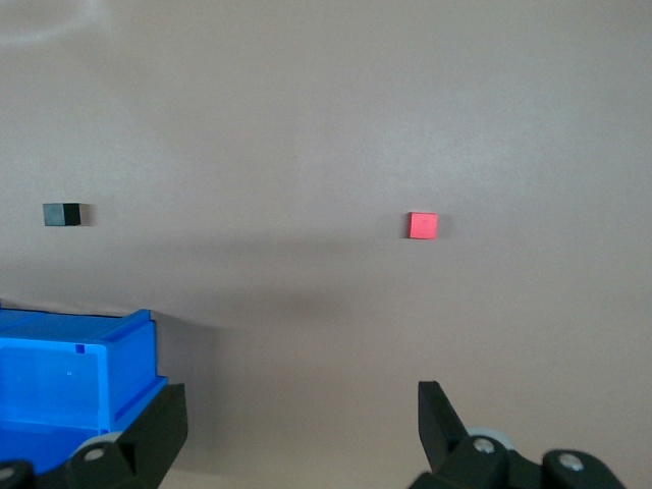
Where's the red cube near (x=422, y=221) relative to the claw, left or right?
Right!

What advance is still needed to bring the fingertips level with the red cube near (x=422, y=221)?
Looks like 406 mm.

